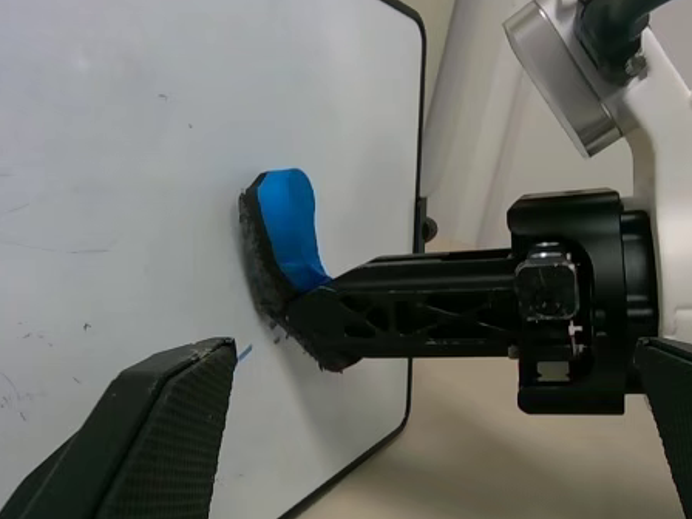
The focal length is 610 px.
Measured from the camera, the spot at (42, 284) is 13 centimeters away.
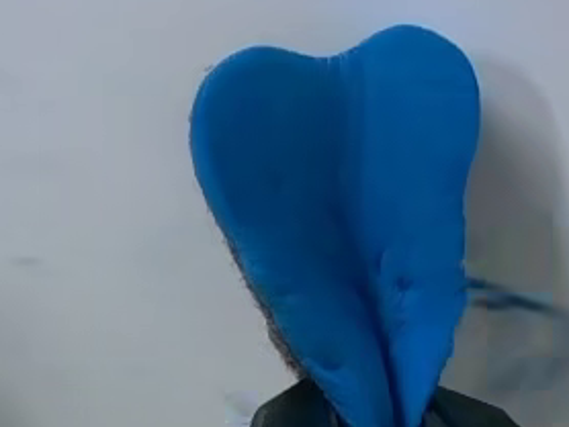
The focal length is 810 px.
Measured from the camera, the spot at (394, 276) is 9 centimeters away.
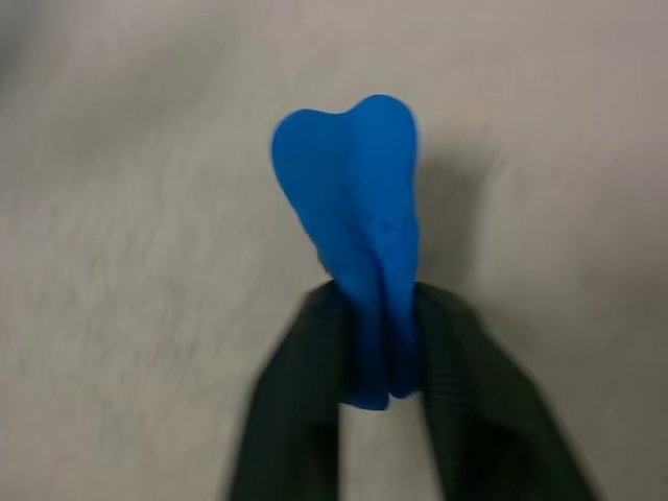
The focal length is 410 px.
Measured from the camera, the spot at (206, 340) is 15 centimeters away.
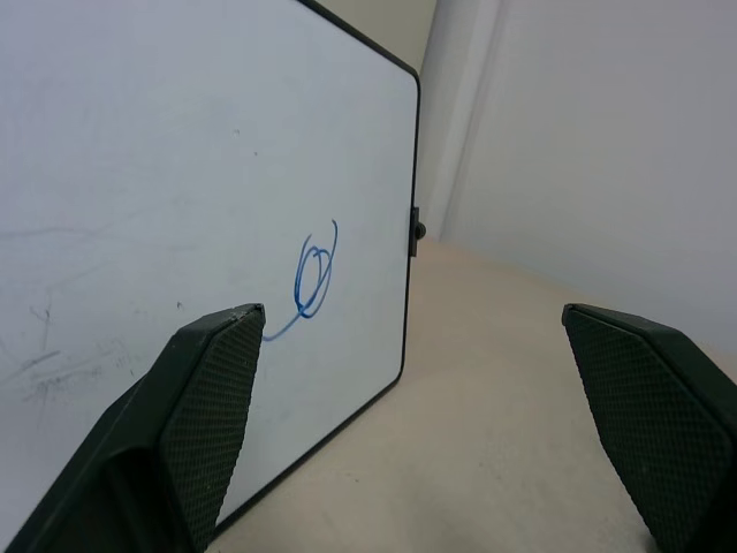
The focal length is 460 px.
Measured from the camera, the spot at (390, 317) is 30 centimeters away.
